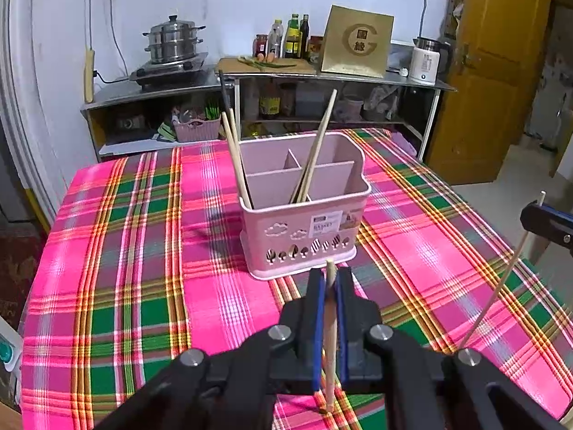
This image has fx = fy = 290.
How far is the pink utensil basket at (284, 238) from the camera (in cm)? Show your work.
Real span ≈ 13.8 cm
Opposite edges: (241, 211), (367, 197)
Apparent span = √((367 - 241)² + (211 - 197)²) = 127 px
Depth = focal length · real span / apparent span = 290 · 13.8 / 127 = 31.5 cm
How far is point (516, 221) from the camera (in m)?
1.67
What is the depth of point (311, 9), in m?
1.32
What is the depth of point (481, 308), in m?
0.32
